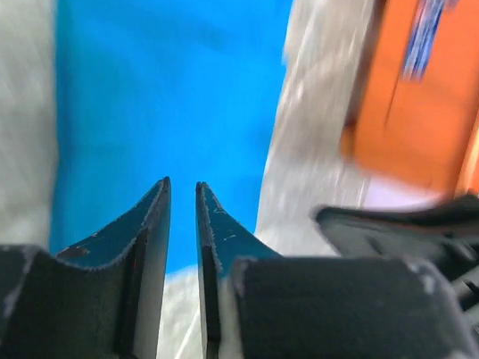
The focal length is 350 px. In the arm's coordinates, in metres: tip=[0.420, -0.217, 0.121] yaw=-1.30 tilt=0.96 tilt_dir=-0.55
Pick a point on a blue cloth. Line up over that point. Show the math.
Blue cloth: pixel (173, 17)
Spot straight below the gripper: (67, 141)
Error right in the image: about 0.082 m
Error up in the image: about 0.077 m
Image right, in the arm's axes = (cos(yaw), sin(yaw)) = (cos(-1.30), sin(-1.30)) = (0.267, -0.964)
Image up, in the arm's axes = (-sin(yaw), cos(yaw)) = (0.964, 0.267)
Move = error right * image right + error up * image up = 0.082 * (0.267, -0.964) + 0.077 * (0.964, 0.267) = (0.096, -0.058) m
New position = tip + move = (0.420, -0.217) + (0.096, -0.058) = (0.516, -0.275) m
Distance to move = sqrt(0.096^2 + (-0.058)^2) = 0.112 m
Already lined up (within 0.02 m)? 0.112 >= 0.02, so no
